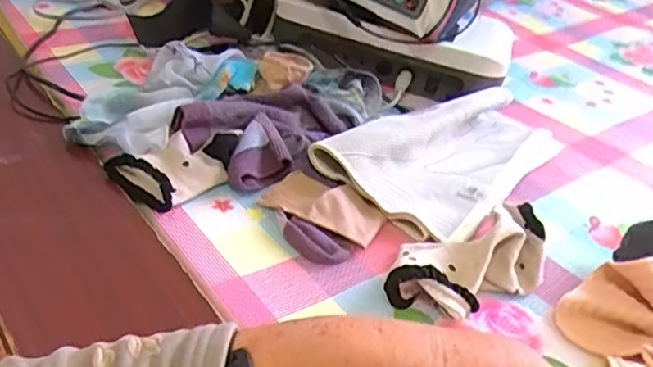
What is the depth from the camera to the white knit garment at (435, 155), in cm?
62.5
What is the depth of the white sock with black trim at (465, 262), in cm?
47.5
